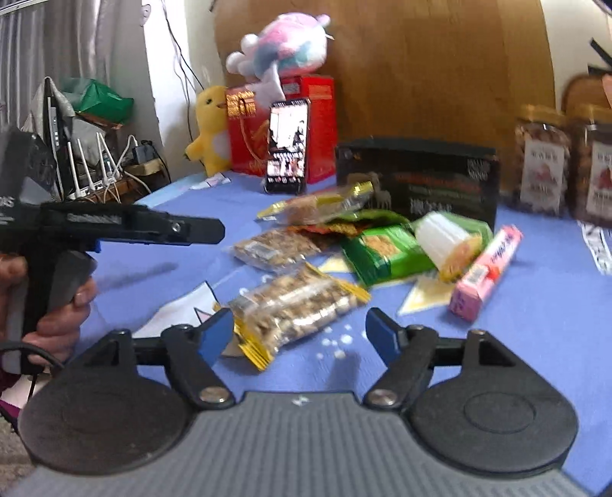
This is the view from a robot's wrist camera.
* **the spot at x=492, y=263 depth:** 7 inches
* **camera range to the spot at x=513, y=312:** 6 inches
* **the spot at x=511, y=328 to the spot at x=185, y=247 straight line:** 13 inches
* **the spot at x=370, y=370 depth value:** 6 inches
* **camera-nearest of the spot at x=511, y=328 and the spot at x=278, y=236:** The spot at x=511, y=328
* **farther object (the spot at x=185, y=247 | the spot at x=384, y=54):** The spot at x=384, y=54
